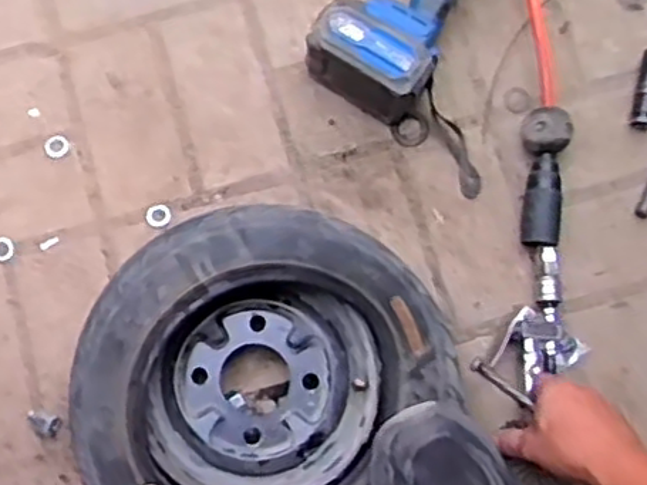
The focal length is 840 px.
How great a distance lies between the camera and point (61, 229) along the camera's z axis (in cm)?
80.2

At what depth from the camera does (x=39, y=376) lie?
771mm

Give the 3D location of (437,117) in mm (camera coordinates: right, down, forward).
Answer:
(111, -123, 834)

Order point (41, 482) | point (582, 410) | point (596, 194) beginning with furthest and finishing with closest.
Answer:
point (596, 194) > point (41, 482) > point (582, 410)

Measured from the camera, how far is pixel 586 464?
24.53 inches

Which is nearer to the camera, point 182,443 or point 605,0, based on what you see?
point 182,443

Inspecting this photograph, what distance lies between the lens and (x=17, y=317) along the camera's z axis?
0.782 m

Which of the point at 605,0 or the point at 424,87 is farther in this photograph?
the point at 605,0

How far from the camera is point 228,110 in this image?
2.754 ft

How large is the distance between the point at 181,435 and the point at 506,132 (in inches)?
16.70

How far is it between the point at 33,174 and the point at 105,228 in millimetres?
92

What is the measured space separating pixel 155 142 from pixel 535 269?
386 mm

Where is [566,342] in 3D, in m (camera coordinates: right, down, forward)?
(0.222, 0.092, 0.785)

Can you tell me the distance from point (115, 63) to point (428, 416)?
18.38 inches

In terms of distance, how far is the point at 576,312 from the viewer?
0.810 meters

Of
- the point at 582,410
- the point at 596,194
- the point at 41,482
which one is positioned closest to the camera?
the point at 582,410

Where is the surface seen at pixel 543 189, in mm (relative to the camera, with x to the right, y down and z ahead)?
(206, -49, 804)

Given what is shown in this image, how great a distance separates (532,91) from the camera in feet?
2.795

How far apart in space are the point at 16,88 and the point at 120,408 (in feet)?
1.191

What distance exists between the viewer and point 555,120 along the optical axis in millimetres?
802

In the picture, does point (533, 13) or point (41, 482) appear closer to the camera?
point (41, 482)

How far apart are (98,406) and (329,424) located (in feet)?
0.652

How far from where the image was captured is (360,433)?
0.715m
